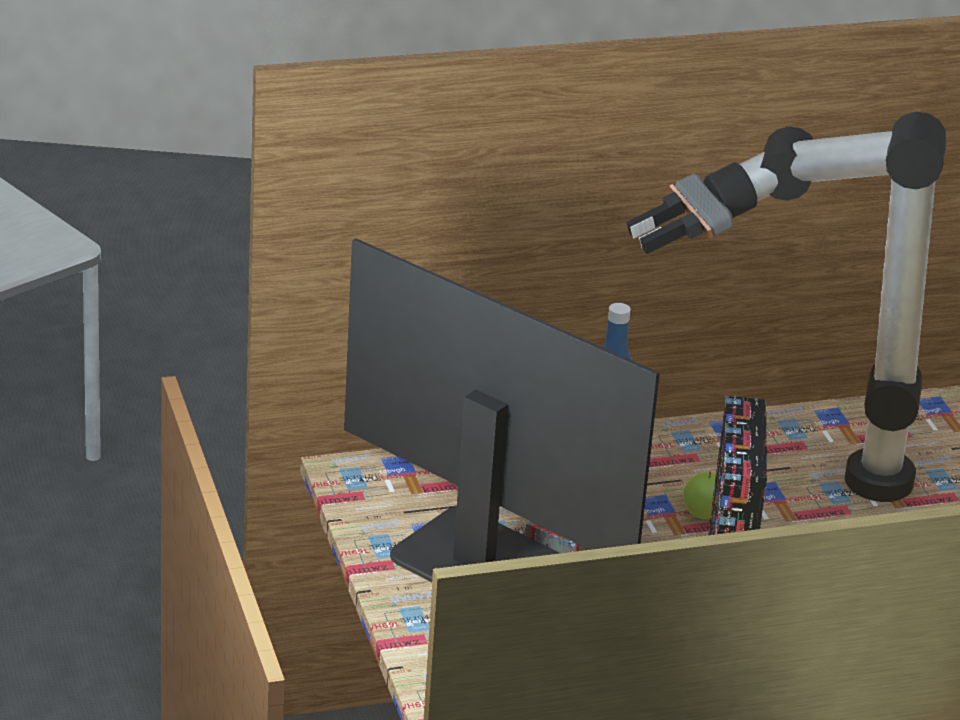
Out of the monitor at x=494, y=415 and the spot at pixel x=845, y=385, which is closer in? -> the monitor at x=494, y=415
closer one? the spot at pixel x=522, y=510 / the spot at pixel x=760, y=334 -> the spot at pixel x=522, y=510
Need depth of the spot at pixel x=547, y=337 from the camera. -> 3.68 m
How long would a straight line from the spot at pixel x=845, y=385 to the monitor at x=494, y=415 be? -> 1.16 m
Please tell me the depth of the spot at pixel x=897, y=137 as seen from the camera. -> 3.85 m
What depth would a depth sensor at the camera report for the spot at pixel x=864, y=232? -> 4.60 m
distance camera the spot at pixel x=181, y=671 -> 4.09 m
